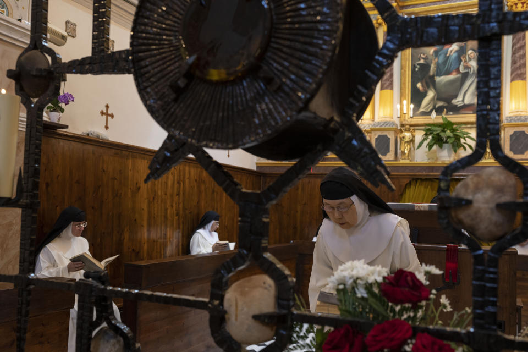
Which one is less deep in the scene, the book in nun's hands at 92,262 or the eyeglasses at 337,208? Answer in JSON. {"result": "eyeglasses"}
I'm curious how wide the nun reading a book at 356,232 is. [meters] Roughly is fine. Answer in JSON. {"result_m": 0.4}
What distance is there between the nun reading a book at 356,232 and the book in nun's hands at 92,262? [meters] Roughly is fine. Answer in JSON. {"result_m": 1.6}
